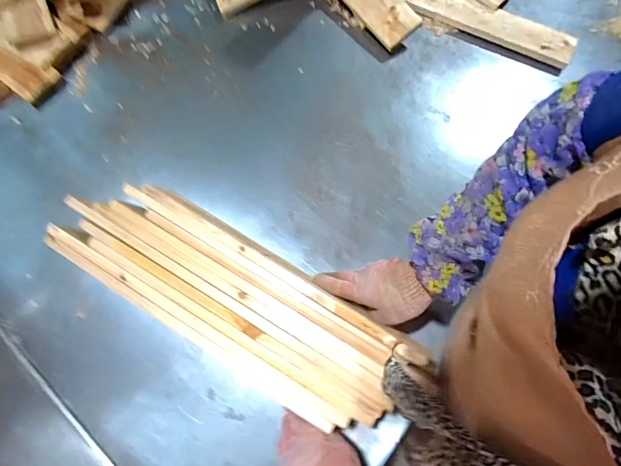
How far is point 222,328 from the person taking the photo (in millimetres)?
491

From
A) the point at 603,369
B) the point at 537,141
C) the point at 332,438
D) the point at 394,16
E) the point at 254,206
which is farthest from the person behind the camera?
the point at 394,16

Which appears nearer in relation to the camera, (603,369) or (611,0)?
(603,369)

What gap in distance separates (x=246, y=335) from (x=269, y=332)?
0.100ft

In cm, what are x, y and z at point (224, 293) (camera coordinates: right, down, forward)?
(-12.0, 8.4, 50.9)

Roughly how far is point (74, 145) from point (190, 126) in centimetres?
21.3

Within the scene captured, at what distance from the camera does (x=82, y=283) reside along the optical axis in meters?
0.590

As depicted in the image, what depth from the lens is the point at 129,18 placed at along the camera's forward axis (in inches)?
29.61

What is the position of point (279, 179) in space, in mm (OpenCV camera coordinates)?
(-55, -95, 656)

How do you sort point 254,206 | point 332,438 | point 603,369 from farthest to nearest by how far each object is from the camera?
point 254,206 > point 332,438 > point 603,369

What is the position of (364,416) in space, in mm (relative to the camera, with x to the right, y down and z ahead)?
(67, 227, 455)

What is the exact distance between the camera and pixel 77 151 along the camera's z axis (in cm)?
67.3

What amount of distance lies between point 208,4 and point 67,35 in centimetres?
27.9

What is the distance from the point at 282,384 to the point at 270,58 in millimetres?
613

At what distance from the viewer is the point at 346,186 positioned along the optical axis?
649 millimetres

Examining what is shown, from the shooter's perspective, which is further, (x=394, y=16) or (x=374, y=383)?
(x=394, y=16)

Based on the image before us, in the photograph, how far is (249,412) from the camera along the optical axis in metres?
0.533

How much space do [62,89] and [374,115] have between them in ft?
1.961

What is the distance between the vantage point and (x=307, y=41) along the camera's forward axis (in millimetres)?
756

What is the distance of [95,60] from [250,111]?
0.327 m

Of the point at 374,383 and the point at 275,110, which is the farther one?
the point at 275,110

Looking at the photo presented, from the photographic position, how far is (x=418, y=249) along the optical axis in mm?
453

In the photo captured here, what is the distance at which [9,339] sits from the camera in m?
0.554
